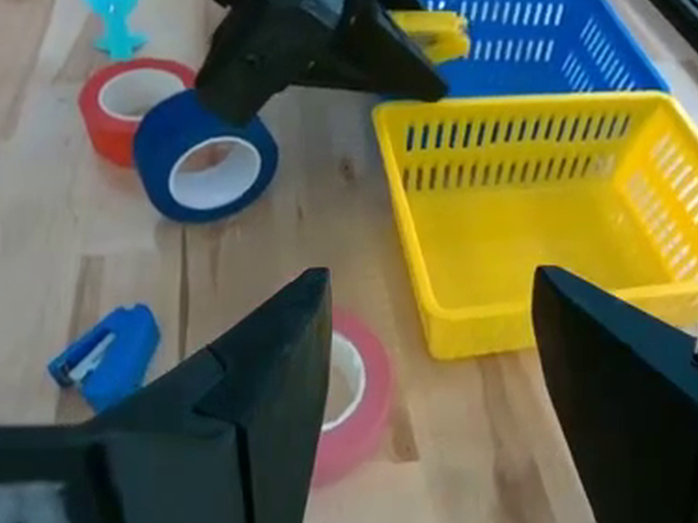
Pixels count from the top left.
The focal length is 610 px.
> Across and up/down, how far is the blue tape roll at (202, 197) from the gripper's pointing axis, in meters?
left 0.097 m / down 0.043 m
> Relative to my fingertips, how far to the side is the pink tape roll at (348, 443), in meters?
left 0.024 m
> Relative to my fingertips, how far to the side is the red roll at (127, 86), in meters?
left 0.150 m
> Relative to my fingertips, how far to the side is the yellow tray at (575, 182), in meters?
right 0.090 m
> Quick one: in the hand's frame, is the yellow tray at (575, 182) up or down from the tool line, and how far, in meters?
down 0.051 m
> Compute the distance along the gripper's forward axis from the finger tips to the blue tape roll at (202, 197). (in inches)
6.7 in
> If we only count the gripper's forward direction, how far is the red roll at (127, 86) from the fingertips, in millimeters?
228 mm
